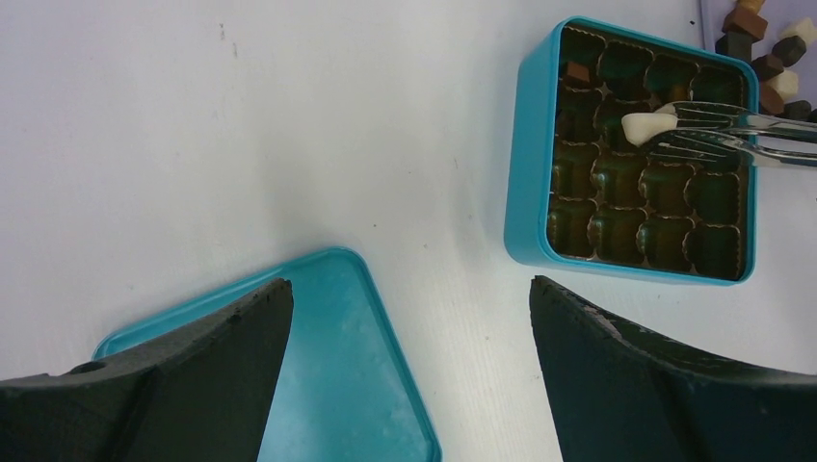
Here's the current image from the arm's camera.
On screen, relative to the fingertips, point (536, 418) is lower.
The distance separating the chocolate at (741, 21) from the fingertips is 44.7 centimeters.
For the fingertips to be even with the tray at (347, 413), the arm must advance 0.8 centimeters.
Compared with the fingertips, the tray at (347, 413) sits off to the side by 4.6 centimeters left.
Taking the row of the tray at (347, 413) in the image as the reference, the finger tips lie above it.
